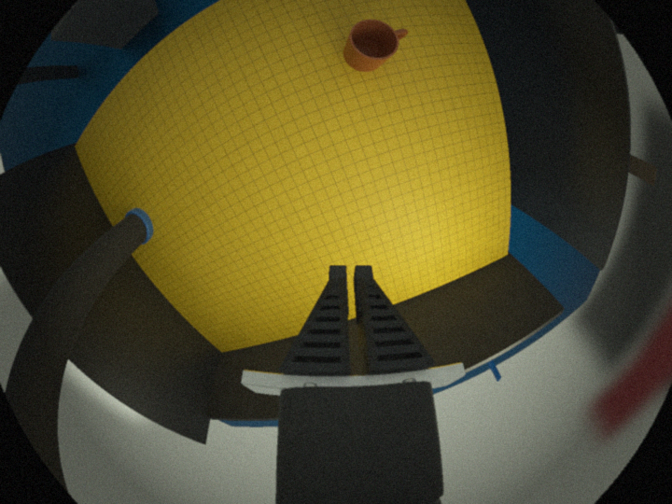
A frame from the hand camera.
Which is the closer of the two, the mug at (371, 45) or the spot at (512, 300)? The mug at (371, 45).
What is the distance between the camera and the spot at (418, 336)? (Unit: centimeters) 47.0 cm.
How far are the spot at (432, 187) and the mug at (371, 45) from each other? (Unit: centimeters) 29.9 cm.
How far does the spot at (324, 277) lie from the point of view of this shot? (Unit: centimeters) 51.2 cm.
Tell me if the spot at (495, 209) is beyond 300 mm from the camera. Yes.
